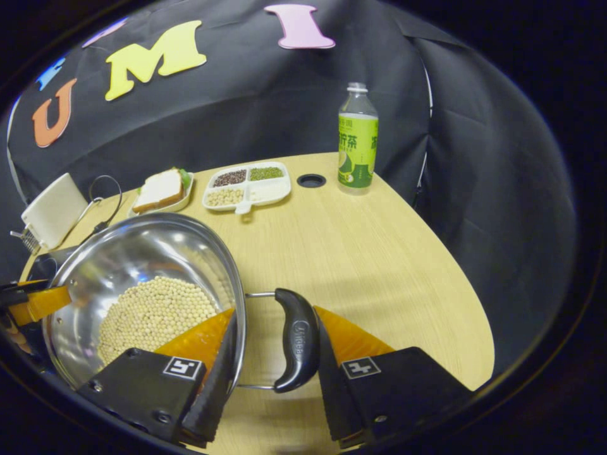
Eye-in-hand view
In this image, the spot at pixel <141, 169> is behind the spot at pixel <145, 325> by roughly 33.7 centimetres.
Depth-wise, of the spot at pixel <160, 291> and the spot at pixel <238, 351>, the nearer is the spot at pixel <238, 351>.
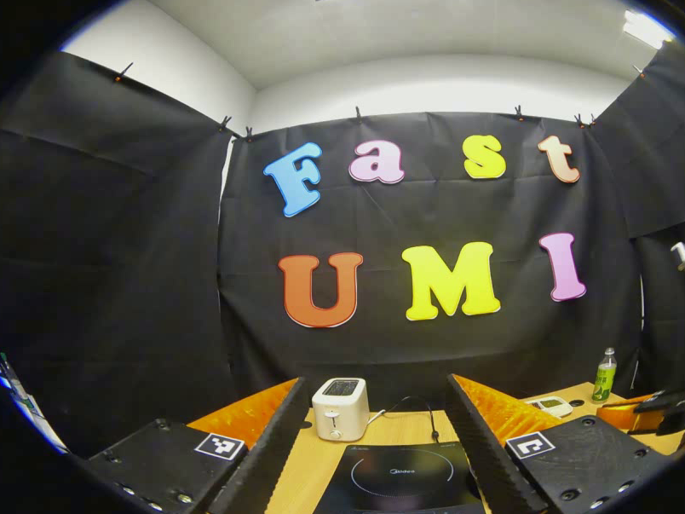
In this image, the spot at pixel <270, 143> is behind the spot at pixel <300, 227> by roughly 17.3 centimetres.
